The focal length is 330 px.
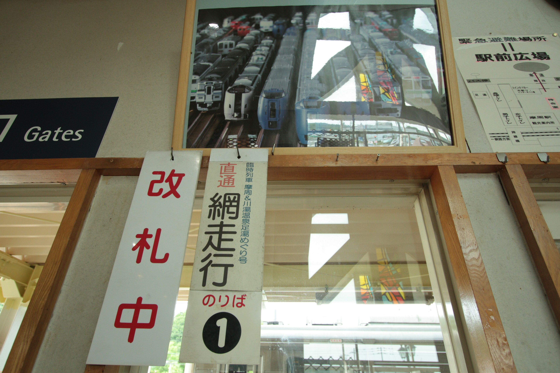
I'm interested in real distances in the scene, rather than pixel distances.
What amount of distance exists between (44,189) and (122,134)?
1.41 ft

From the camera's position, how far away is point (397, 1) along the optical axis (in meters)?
1.74

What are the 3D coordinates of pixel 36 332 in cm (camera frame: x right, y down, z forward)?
(-79, 47, 106)

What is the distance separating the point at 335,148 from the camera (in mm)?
1388

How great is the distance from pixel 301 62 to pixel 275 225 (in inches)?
31.7

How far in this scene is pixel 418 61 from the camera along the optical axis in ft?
5.20

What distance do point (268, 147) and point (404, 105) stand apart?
0.64m

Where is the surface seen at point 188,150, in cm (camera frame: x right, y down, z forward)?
(-38, -15, 137)

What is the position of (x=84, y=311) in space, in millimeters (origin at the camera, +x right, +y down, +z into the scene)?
(-676, 434, 1143)

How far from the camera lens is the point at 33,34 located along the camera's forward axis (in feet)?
6.12

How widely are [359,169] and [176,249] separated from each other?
77cm

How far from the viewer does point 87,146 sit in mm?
1485

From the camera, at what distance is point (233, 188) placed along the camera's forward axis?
1.25 metres

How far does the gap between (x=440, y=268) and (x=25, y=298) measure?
4.39m

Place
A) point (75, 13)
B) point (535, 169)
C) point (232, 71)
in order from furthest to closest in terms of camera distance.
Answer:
1. point (75, 13)
2. point (232, 71)
3. point (535, 169)

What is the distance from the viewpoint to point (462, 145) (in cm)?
137

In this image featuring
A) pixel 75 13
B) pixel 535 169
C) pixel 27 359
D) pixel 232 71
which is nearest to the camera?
pixel 27 359

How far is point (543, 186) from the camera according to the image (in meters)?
1.38

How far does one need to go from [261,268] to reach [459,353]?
72 centimetres

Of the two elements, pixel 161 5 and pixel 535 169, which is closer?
pixel 535 169

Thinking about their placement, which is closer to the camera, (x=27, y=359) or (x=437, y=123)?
(x=27, y=359)

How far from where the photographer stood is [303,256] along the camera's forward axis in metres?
1.45

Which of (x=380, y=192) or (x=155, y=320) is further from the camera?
(x=380, y=192)
